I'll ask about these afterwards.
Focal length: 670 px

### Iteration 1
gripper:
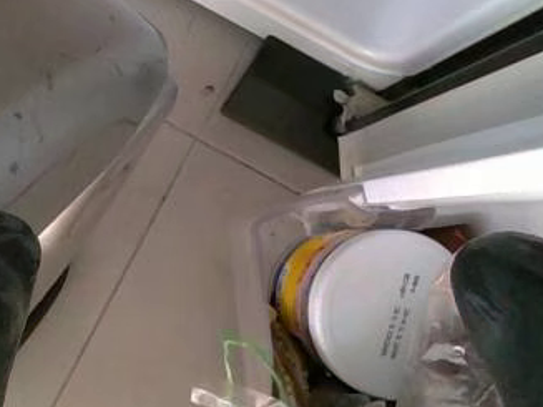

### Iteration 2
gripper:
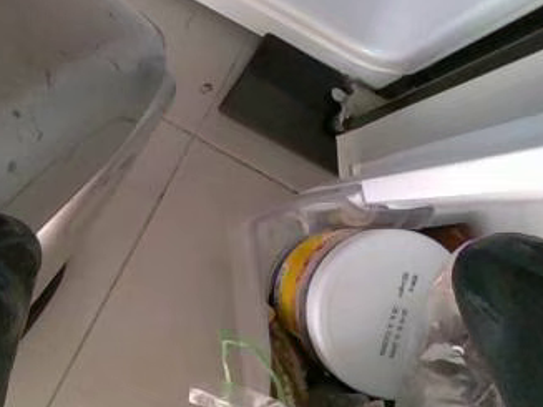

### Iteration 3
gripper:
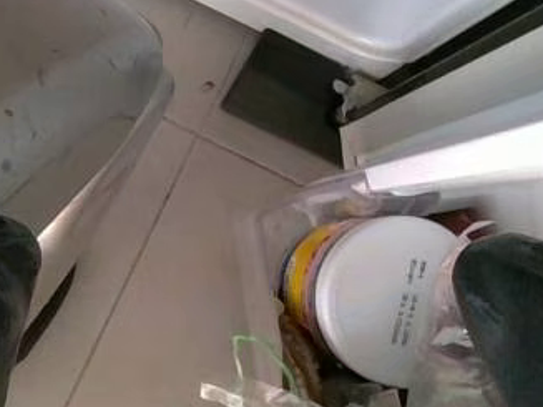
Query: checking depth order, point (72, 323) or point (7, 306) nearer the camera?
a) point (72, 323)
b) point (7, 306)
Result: b
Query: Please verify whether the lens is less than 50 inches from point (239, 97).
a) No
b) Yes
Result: b
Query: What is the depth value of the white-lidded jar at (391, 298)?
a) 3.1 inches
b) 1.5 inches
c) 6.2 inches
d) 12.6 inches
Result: d
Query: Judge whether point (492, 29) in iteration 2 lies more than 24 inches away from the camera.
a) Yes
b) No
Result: b
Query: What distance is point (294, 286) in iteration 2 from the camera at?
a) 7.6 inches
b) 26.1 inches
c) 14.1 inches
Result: c
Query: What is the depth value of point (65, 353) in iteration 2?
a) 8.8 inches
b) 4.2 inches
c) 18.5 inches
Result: c
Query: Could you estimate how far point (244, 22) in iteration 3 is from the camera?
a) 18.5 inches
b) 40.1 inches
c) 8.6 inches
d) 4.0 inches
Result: a
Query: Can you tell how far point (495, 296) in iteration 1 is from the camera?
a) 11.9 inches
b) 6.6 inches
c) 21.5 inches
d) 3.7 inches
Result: d
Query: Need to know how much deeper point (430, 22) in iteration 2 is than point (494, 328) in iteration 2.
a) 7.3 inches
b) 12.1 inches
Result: b
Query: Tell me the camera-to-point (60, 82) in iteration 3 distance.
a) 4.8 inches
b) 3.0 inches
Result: a
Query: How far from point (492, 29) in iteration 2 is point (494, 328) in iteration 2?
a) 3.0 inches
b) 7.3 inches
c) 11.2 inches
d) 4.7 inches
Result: c
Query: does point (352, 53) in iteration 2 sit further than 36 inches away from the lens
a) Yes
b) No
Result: b
